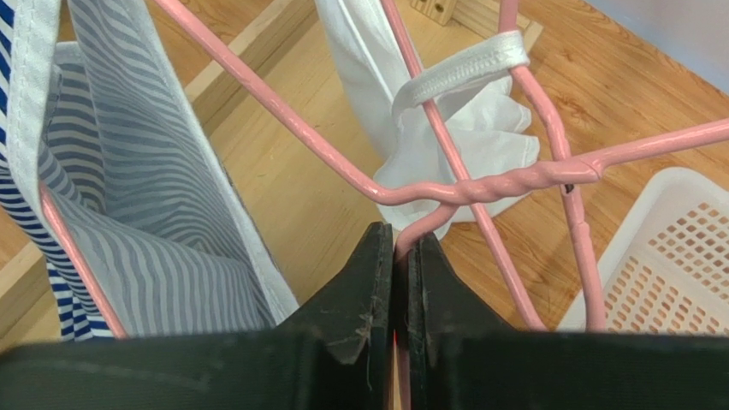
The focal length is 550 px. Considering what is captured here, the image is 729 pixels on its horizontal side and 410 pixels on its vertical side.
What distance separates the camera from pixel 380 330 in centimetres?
7.9

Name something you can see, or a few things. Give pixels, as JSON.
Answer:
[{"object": "striped cloth", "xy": [123, 212]}, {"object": "hanger wire", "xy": [484, 187]}]

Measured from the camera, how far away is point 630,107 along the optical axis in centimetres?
59.9

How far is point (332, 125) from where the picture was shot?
0.55 m

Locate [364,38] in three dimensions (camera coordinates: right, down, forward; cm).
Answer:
(0.0, -7.7, 25.2)

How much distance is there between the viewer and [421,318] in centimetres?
8.5

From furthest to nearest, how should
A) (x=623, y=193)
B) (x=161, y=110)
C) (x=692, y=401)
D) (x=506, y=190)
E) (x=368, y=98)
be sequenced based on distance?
(x=623, y=193) → (x=368, y=98) → (x=161, y=110) → (x=506, y=190) → (x=692, y=401)

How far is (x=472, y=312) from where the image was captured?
0.282 ft

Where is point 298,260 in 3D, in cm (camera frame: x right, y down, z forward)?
(-5.7, 4.9, 49.8)

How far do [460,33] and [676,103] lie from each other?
26.6 centimetres

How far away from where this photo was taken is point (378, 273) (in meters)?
0.11

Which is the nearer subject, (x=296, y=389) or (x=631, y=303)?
(x=296, y=389)

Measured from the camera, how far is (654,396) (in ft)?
0.10

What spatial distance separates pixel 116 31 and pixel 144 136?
0.05 m

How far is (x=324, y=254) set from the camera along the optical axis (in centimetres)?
50.2

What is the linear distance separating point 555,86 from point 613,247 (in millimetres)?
244

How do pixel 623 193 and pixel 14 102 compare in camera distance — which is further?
pixel 623 193

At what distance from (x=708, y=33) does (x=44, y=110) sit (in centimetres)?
66.5
